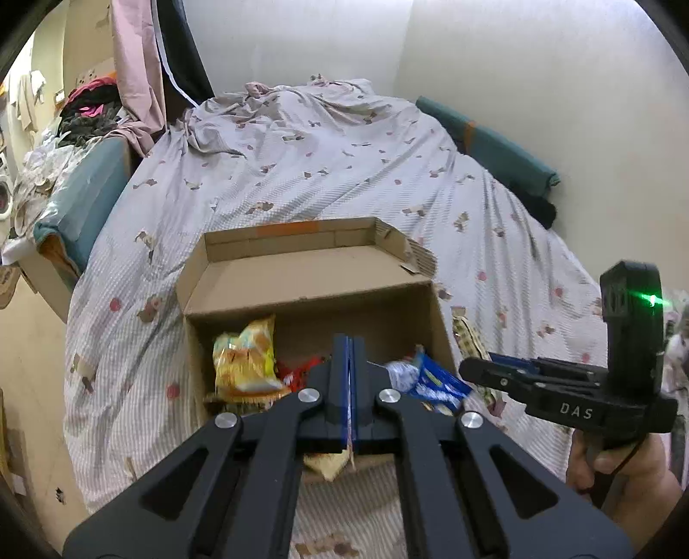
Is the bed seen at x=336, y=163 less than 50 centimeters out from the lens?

no

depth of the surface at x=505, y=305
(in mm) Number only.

444

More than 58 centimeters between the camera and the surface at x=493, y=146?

yes

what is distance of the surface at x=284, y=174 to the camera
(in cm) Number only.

67.8

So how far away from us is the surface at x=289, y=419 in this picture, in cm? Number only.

6.7

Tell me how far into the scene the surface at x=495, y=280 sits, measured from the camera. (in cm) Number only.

47.7

